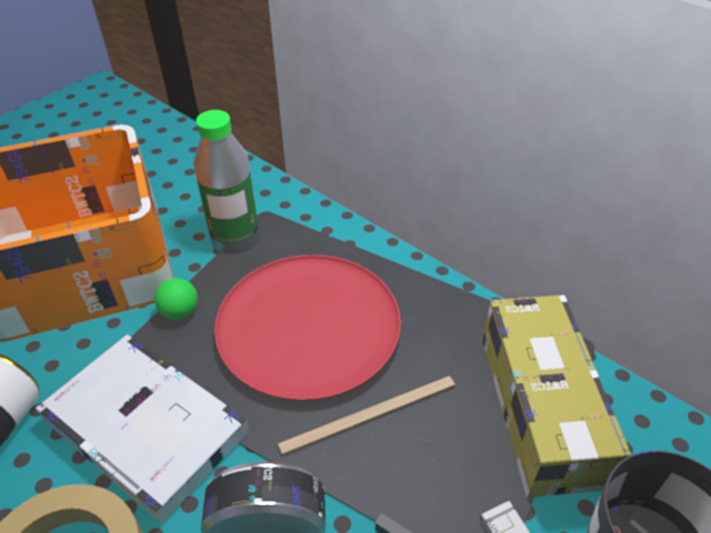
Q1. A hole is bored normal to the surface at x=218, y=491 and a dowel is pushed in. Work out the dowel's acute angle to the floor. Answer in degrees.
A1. Roughly 49 degrees.

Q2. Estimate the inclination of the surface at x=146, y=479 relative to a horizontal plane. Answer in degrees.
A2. Roughly 0 degrees.

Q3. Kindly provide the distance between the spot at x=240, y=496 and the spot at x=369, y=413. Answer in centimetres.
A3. Roughly 15.8 cm.

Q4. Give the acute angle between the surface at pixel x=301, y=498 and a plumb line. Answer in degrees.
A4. Roughly 49 degrees.

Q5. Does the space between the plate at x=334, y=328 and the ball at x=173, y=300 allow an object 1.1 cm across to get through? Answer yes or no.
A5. Yes.

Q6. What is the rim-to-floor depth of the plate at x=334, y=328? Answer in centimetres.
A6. Roughly 1.1 cm.

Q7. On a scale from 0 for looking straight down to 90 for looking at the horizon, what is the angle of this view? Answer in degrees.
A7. Roughly 44 degrees.

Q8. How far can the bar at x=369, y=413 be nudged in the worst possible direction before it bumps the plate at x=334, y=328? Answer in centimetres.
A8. Roughly 2.0 cm.

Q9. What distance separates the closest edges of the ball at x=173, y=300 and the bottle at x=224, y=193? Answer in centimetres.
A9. Roughly 6.8 cm.

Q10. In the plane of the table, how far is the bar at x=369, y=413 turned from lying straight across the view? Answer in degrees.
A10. Roughly 24 degrees.

